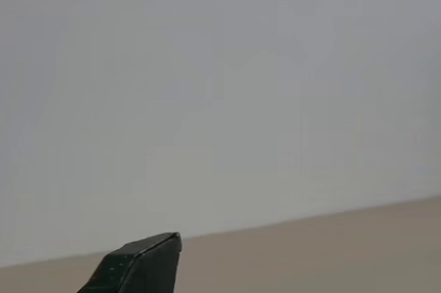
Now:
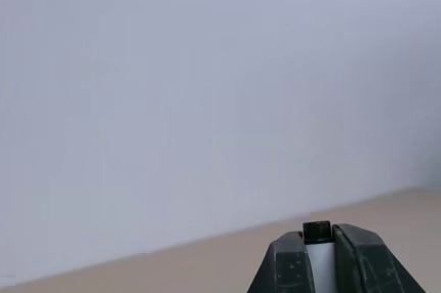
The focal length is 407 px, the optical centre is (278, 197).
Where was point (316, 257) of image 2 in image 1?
moved
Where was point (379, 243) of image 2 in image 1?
on the gripper
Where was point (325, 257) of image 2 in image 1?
moved
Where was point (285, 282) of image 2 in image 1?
on the gripper
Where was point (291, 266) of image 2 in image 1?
on the gripper
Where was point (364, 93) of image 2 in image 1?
out of view
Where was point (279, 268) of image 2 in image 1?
on the gripper
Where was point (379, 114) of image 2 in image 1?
out of view
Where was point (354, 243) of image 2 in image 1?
on the gripper
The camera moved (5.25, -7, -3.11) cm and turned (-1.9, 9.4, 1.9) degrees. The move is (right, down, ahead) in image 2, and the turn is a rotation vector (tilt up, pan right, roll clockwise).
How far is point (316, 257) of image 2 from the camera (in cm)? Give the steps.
Match in image 1: it moved, so can't triangulate
Depth by eye ≈ 9.2 cm
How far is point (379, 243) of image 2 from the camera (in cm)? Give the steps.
Match in image 1: it moves with the camera, so can't triangulate
Depth by eye ≈ 8.2 cm
